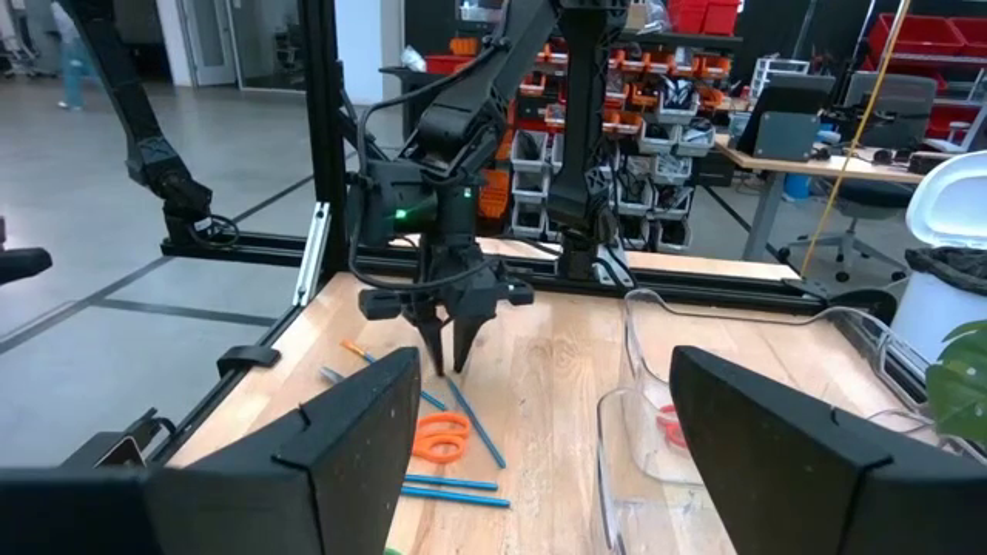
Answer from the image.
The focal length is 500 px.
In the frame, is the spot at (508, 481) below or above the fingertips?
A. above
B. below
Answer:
B.
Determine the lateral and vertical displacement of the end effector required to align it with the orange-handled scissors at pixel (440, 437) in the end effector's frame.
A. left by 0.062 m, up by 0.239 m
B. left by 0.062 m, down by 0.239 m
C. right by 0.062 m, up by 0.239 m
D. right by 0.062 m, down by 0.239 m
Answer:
B.
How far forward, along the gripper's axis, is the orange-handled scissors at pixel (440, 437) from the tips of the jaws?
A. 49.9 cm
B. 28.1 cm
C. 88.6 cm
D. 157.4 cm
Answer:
B.
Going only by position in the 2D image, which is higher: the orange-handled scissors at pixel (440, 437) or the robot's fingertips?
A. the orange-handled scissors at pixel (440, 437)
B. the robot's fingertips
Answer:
B.
